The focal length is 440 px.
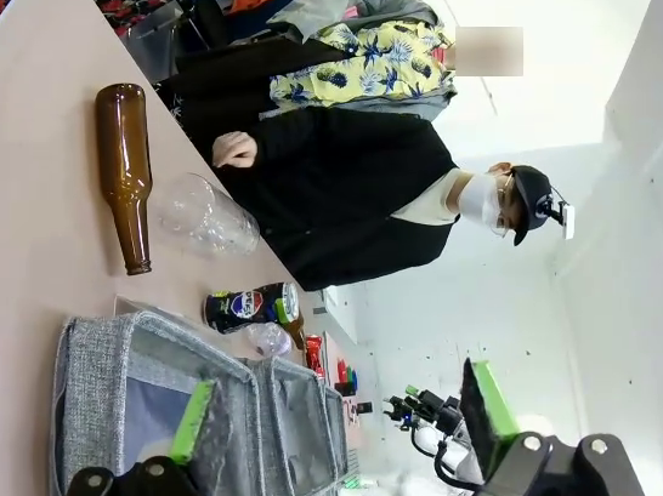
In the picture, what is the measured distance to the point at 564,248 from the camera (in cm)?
332.2

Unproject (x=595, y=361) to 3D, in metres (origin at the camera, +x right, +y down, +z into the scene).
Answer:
(2.017, 0.847, 2.860)

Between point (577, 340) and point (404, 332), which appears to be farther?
point (404, 332)

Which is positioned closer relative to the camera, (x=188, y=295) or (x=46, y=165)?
(x=46, y=165)

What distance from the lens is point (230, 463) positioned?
48.7 centimetres

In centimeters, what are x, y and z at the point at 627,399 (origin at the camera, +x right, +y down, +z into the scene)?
(198.2, 98.7, 234.9)

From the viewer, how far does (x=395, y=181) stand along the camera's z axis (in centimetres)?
101.6

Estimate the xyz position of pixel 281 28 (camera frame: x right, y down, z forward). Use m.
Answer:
(-0.147, -0.659, 1.203)

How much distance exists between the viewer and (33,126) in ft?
0.993

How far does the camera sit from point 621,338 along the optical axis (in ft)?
8.061

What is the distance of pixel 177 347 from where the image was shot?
0.411m

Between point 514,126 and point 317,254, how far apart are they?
6.032ft

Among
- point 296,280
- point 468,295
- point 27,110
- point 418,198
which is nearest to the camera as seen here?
point 27,110

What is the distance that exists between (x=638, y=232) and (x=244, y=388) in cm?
250.8

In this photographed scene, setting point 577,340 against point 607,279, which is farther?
point 577,340

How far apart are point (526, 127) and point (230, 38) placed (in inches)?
68.60

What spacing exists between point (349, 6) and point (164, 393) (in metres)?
1.244

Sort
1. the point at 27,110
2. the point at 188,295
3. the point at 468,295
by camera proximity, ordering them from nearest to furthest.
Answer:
1. the point at 27,110
2. the point at 188,295
3. the point at 468,295

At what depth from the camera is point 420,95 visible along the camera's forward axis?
1309mm

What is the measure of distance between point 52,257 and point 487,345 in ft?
12.316

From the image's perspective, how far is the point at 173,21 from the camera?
2.178m

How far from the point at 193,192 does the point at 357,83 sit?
0.900m

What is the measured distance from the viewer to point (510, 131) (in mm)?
2377
